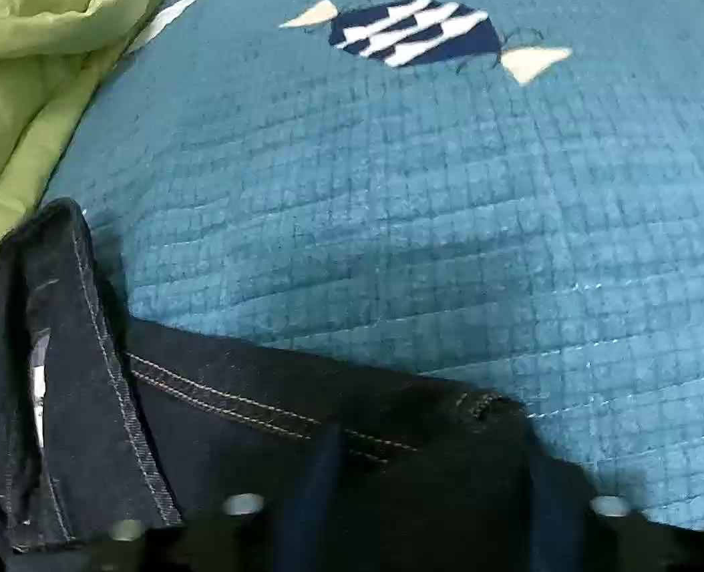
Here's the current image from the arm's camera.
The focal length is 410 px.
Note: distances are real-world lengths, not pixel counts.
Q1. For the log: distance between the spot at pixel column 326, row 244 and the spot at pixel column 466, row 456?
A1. Approximately 89 mm.

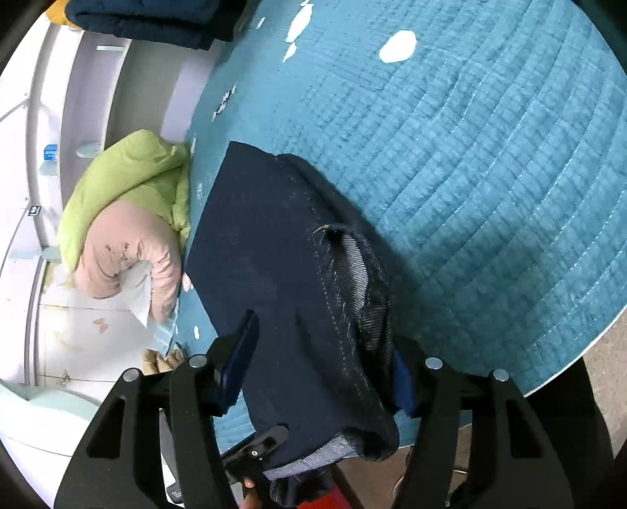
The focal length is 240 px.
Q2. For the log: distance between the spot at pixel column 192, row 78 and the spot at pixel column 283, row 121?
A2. Approximately 849 mm.

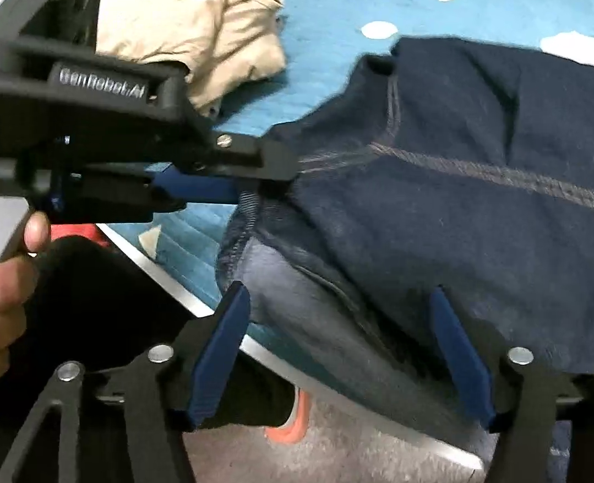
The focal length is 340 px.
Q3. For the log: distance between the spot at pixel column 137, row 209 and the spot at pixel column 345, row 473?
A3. Approximately 733 mm.

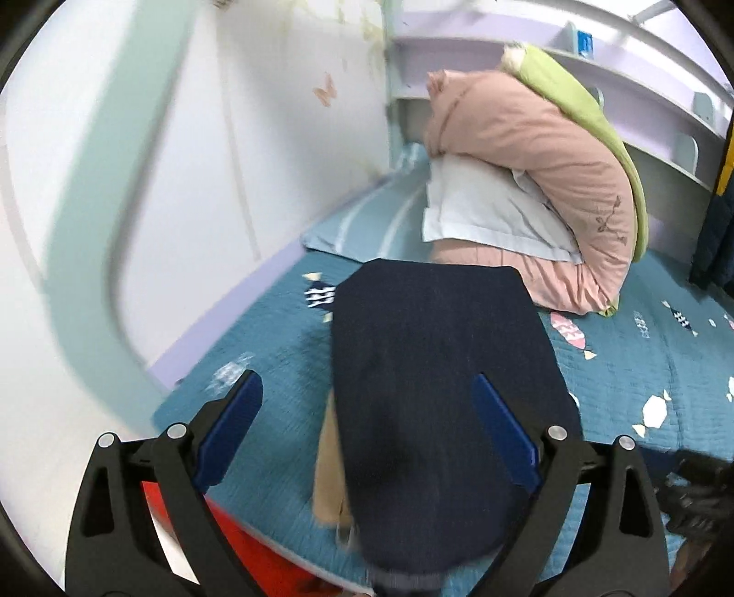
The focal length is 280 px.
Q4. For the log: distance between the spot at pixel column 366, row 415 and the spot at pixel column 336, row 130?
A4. Approximately 698 mm.

